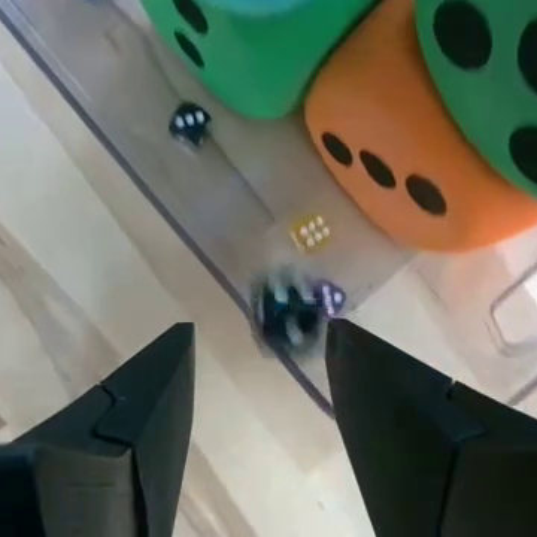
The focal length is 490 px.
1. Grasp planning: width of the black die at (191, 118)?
1.6 centimetres
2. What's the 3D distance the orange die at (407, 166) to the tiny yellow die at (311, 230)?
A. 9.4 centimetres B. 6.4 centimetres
B
